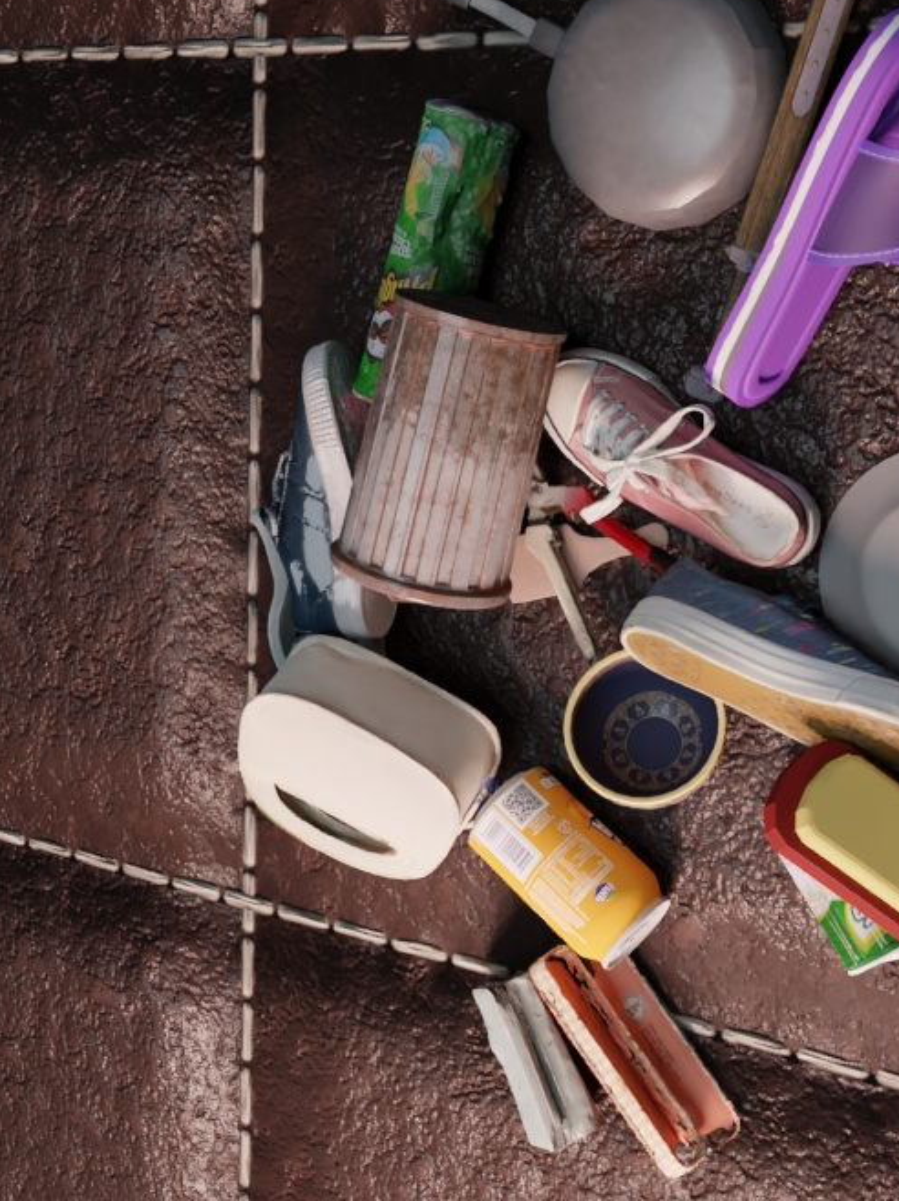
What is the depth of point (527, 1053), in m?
1.230
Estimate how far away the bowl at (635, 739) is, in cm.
118.1
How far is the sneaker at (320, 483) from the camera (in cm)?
127.7
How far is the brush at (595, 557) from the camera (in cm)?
122.5
